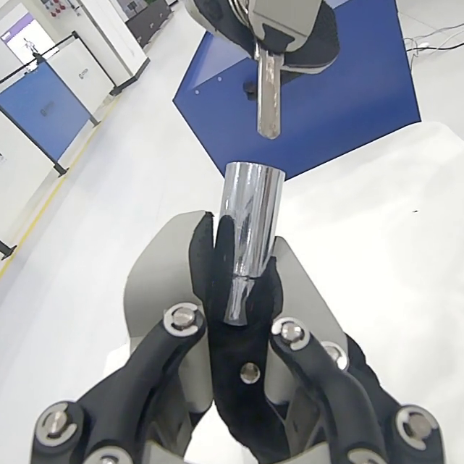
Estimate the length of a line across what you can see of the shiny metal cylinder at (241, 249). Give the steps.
Physical span ≈ 5.2 cm
Edge pixels: (230, 324), (256, 163)
Span in the image = sqrt((256 - 230)^2 + (324 - 163)^2) = 163 px
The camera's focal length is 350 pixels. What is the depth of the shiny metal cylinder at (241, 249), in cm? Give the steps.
Distance = focal length * physical span / span in the image = 350 * 5.2 / 163 = 11.2 cm
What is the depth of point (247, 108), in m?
0.65
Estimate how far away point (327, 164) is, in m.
0.64
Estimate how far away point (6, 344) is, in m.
2.09
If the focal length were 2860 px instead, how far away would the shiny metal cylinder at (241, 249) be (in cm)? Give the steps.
Distance = focal length * physical span / span in the image = 2860 * 5.2 / 163 = 91.2 cm
